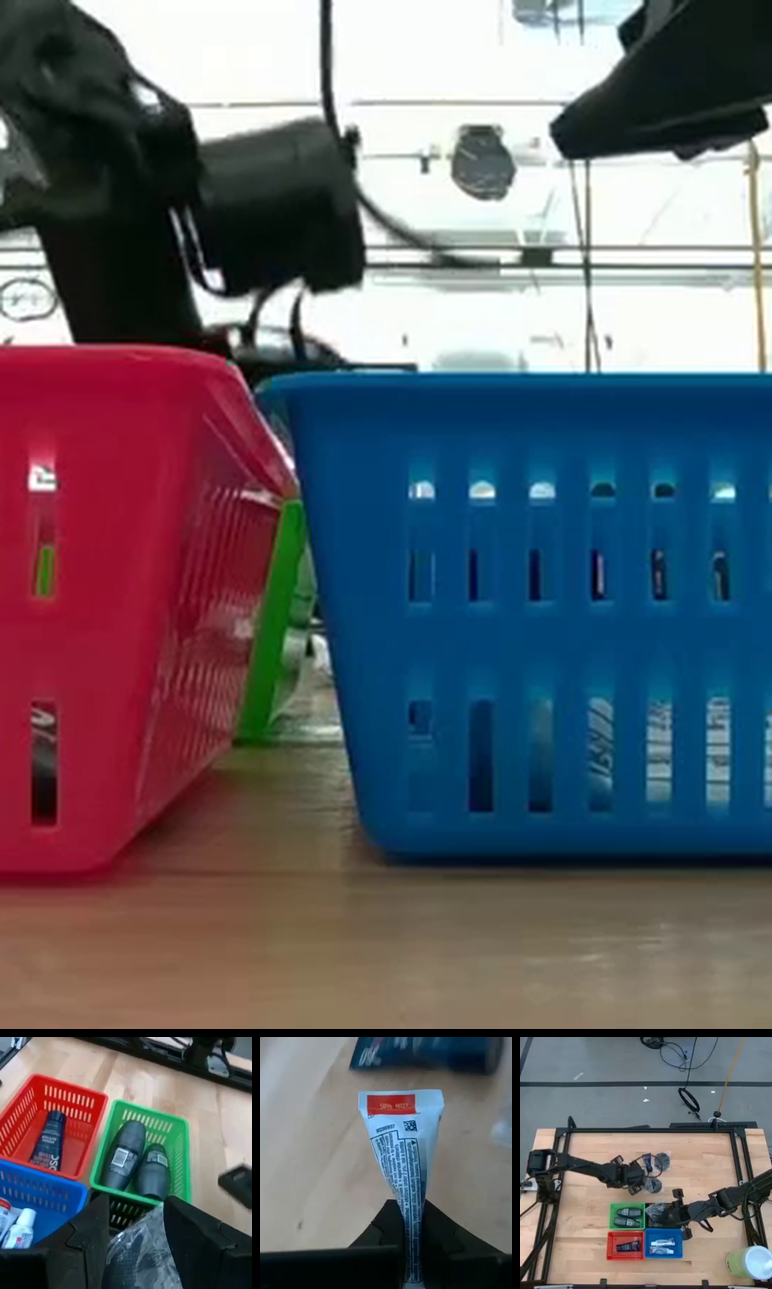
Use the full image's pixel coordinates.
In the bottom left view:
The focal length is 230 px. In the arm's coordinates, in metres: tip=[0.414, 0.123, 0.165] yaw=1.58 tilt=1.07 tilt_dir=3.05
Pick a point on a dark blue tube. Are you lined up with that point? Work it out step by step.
Dark blue tube: at (50, 1138)
Spot straight below the gripper: (96, 1282)
Offset right in the image ≈ -0.074 m
Offset up in the image ≈ 0.162 m
Image right, in the arm's axes = (cos(yaw), sin(yaw)) = (cos(1.58), sin(1.58)) = (-0.009, 1.000)
Image up, in the arm's axes = (-sin(yaw), cos(yaw)) = (-1.000, -0.009)
Move = offset right × image right + offset up × image up = -0.074 × (-0.009, 1.000) + 0.162 × (-1.000, -0.009) = (-0.161, -0.075) m
New position = tip + move = (0.414, 0.123) + (-0.161, -0.075) = (0.253, 0.048) m
Length of the move = √((-0.161)² + (-0.075)²) = 0.178 m
Lined up (within 0.02 m)? 0.178 ≥ 0.02, so no
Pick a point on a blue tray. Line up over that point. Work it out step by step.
Blue tray: at (38, 1192)
Spot straight below the gripper: (96, 1282)
Offset right in the image ≈ -0.072 m
Offset up in the image ≈ 0.080 m
Image right, in the arm's axes = (cos(yaw), sin(yaw)) = (cos(1.58), sin(1.58)) = (-0.009, 1.000)
Image up, in the arm's axes = (-sin(yaw), cos(yaw)) = (-1.000, -0.009)
Move = offset right × image right + offset up × image up = -0.072 × (-0.009, 1.000) + 0.080 × (-1.000, -0.009) = (-0.079, -0.073) m
New position = tip + move = (0.414, 0.123) + (-0.079, -0.073) = (0.335, 0.050) m
Length of the move = √((-0.079)² + (-0.073)²) = 0.108 m
Lined up to begin with (within 0.02 m)? 0.108 ≥ 0.02, so no
